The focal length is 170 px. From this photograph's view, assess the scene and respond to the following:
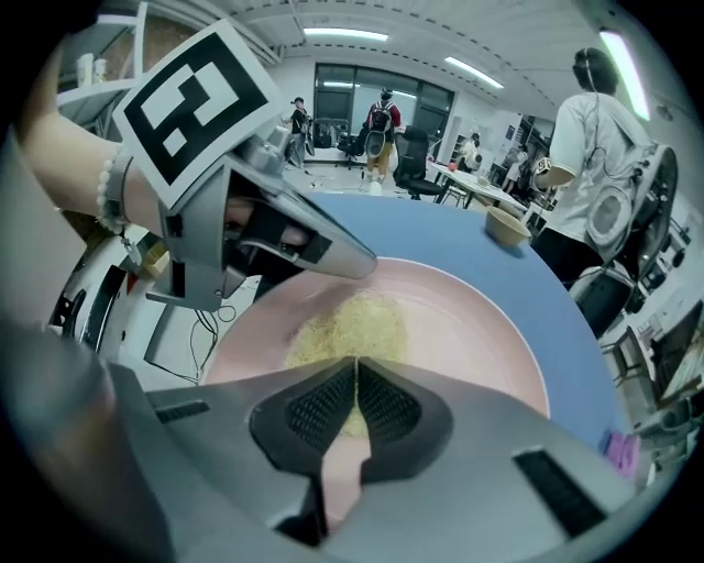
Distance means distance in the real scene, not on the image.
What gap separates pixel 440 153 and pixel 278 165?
15.896 feet

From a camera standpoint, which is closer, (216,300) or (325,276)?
(216,300)

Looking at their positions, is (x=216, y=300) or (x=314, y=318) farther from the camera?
(x=314, y=318)

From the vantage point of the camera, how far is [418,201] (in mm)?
367

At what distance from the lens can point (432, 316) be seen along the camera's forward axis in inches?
5.89

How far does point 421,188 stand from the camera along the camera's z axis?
1667 mm

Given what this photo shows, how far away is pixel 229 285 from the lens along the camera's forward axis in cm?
9.8

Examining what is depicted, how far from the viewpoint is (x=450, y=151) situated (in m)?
3.135

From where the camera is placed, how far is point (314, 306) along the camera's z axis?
13.9 centimetres

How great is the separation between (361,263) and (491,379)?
15.5 centimetres

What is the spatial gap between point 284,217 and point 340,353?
0.327 feet

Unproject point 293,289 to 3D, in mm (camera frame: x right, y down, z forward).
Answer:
(-52, 11, 126)

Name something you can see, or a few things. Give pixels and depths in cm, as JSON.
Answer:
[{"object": "plate", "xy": [472, 341], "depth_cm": 13.2}, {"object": "sponge", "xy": [353, 324], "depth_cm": 12.2}]

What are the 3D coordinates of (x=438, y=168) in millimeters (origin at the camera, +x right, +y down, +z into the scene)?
(700, -934, 1208)

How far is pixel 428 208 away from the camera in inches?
13.69

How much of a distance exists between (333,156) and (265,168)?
167.52 inches

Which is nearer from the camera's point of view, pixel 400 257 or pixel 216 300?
pixel 216 300

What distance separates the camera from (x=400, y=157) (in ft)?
5.332
